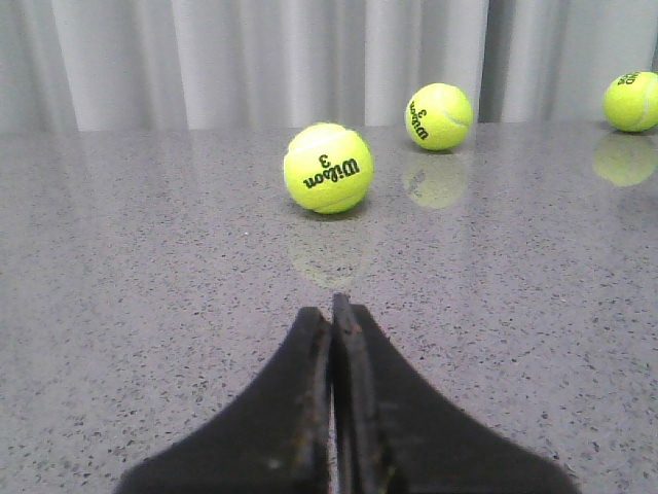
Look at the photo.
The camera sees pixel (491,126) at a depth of 0.617m.
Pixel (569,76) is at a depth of 0.616m.
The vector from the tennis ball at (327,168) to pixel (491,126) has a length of 0.351m.
